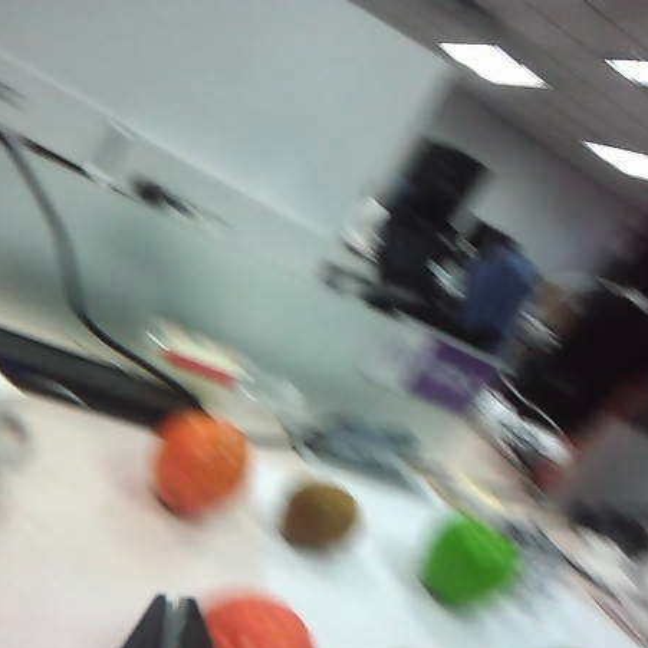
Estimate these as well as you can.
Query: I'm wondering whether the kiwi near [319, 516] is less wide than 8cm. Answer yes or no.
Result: Yes
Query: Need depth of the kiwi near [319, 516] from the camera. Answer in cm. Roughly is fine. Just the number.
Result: 51
